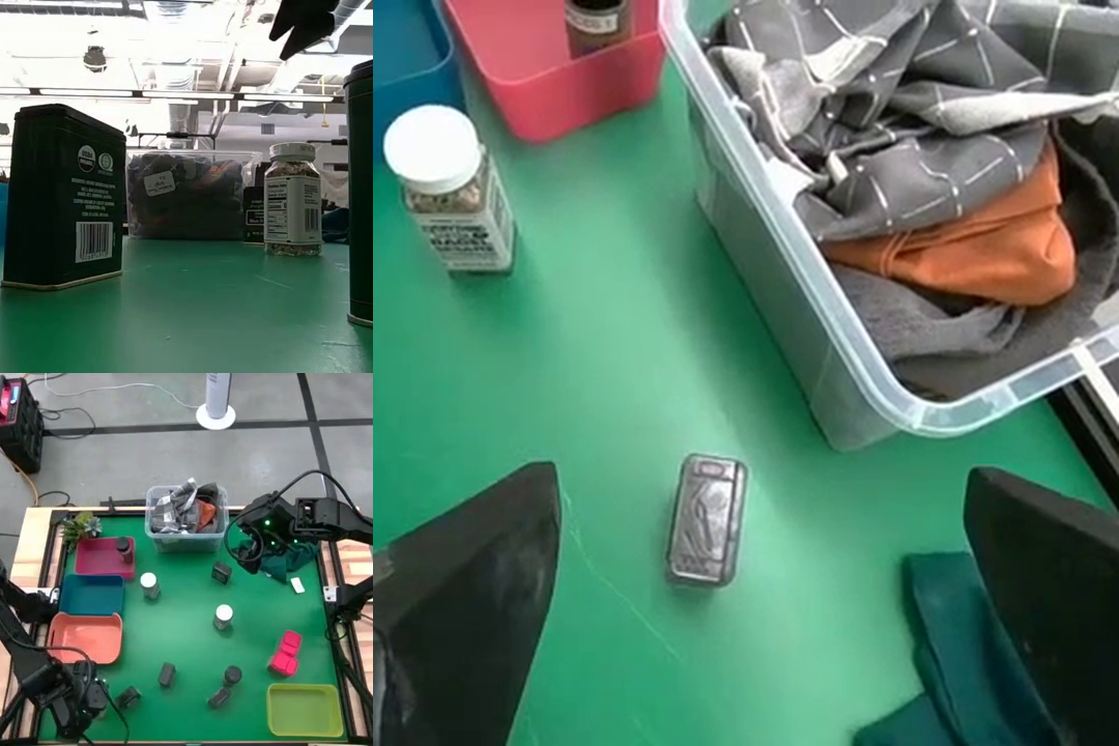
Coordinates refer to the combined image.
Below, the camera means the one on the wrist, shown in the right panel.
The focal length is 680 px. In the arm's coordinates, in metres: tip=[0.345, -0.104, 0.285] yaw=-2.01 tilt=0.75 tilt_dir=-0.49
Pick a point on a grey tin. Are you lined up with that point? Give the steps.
Grey tin: pixel (707, 517)
Spot straight below the gripper: (694, 606)
Error right in the image: about 0.003 m
Error up in the image: about 0.034 m
Image right, in the arm's axes = (cos(yaw), sin(yaw)) = (cos(-2.01), sin(-2.01)) = (-0.425, -0.905)
Image up, in the arm's axes = (-sin(yaw), cos(yaw)) = (0.905, -0.425)
Move = error right * image right + error up * image up = 0.003 * (-0.425, -0.905) + 0.034 * (0.905, -0.425) = (0.029, -0.017) m
Target = tip + move = (0.345, -0.104) + (0.029, -0.017) = (0.374, -0.121) m
Length of the move = sqrt(0.029^2 + (-0.017)^2) = 0.034 m
Lined up (within 0.02 m)? 0.034 >= 0.02, so no
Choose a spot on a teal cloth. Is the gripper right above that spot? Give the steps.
Teal cloth: pixel (968, 620)
Spot straight below the gripper: (694, 606)
Error right in the image: about 0.146 m
Error up in the image: about -0.008 m
Image right, in the arm's axes = (cos(yaw), sin(yaw)) = (cos(-2.01), sin(-2.01)) = (-0.425, -0.905)
Image up, in the arm's axes = (-sin(yaw), cos(yaw)) = (0.905, -0.425)
Move = error right * image right + error up * image up = 0.146 * (-0.425, -0.905) + (-0.008) * (0.905, -0.425) = (-0.069, -0.129) m
Target = tip + move = (0.345, -0.104) + (-0.069, -0.129) = (0.276, -0.233) m
Length of the move = sqrt((-0.069)^2 + (-0.129)^2) = 0.146 m
Lined up (within 0.02 m)? 0.146 >= 0.02, so no
